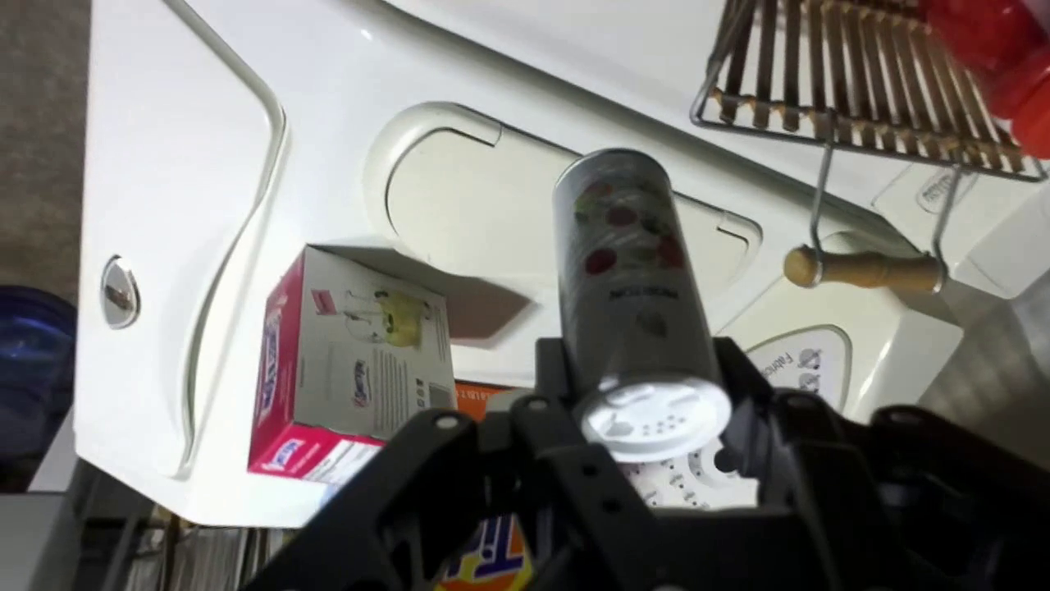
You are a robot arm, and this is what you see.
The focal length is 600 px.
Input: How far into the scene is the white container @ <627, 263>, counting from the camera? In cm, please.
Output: About 16.1 cm from the camera.
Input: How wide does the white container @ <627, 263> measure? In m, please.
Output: 0.038 m wide.
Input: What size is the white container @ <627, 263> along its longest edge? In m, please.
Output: I'd put the white container @ <627, 263> at 0.097 m.
